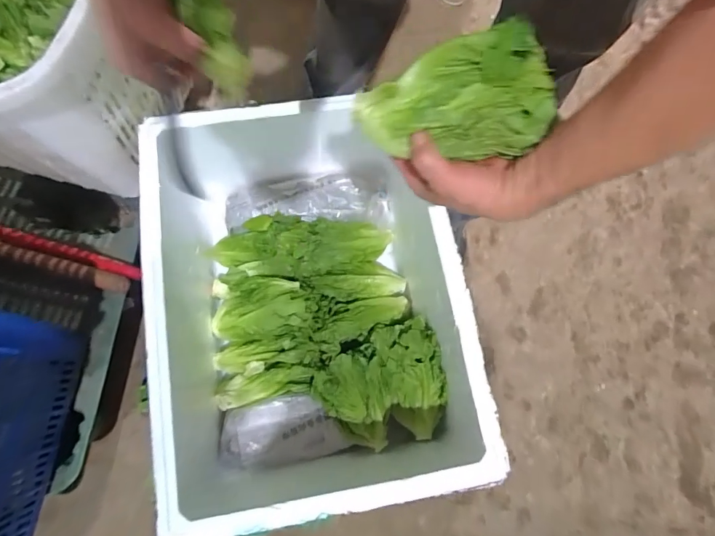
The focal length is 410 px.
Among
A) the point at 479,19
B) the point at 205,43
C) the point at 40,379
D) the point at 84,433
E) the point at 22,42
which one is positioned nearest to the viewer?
the point at 205,43

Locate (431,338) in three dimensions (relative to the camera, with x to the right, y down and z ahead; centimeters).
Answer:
(12.1, 11.5, 68.3)

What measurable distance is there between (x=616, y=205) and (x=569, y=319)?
0.982 ft

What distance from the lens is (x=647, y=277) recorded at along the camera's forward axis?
0.946m

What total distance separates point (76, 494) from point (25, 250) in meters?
0.454

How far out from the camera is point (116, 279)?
684mm

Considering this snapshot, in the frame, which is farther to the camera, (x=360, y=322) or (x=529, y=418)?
(x=529, y=418)

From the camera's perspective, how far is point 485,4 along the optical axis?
3.505 ft

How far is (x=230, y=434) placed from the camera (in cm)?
68.5

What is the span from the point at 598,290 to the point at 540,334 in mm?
181

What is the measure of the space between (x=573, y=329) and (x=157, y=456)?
0.837 metres

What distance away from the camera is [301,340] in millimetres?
731

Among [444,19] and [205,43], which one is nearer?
[205,43]

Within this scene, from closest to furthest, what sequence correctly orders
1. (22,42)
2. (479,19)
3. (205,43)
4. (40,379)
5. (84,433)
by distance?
(205,43), (40,379), (84,433), (22,42), (479,19)

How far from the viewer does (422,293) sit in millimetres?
731

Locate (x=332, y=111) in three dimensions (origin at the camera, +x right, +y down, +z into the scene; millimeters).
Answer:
(-42, -253, 652)

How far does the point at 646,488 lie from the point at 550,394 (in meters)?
0.241

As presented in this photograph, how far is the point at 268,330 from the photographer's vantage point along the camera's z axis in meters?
0.729

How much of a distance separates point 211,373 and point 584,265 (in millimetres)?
835

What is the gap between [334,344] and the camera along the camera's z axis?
729 mm

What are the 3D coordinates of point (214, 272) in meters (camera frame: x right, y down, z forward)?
(-0.297, 0.009, 0.833)

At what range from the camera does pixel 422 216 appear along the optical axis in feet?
2.315

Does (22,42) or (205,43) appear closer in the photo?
(205,43)
